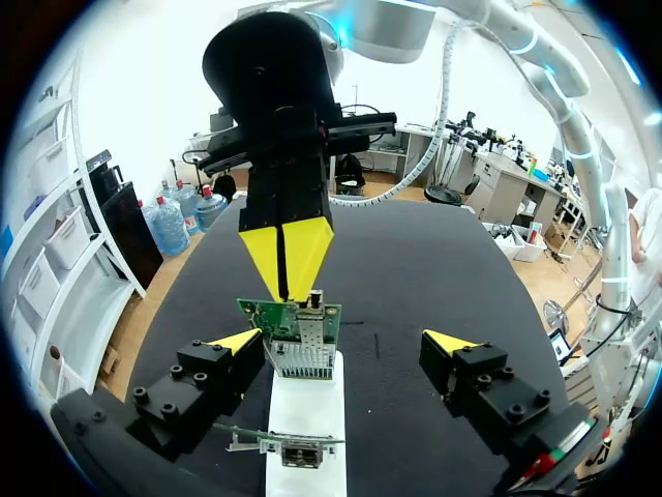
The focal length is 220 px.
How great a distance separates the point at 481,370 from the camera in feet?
0.204

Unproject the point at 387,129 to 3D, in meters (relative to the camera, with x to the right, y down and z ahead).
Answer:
(0.029, -0.079, 0.122)

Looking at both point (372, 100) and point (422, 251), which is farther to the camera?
point (372, 100)

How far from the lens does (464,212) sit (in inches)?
21.87

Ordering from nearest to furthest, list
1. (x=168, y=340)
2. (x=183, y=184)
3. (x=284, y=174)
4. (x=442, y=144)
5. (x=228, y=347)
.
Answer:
(x=228, y=347) < (x=284, y=174) < (x=168, y=340) < (x=183, y=184) < (x=442, y=144)

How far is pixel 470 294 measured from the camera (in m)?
0.326

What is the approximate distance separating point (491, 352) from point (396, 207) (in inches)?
19.67

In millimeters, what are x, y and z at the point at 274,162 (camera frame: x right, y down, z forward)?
(-41, -56, 121)

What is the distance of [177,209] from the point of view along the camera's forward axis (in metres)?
1.303

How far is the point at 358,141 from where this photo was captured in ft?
0.443

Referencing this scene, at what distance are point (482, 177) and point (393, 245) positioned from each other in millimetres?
1719

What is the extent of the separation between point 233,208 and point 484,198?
1886 mm

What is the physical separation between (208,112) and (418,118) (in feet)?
9.036

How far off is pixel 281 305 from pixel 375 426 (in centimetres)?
17.9

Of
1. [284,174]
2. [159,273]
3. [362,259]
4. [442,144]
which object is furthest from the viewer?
[442,144]

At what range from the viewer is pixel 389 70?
1.895 metres

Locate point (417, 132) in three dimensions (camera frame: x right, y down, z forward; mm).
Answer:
(817, -1303, 1983)

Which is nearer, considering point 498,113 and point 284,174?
point 284,174

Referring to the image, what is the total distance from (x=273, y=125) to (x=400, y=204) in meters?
0.483

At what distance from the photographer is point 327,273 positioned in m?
0.349

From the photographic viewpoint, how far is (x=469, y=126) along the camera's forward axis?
157.4 centimetres

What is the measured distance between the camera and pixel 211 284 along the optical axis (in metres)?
0.311
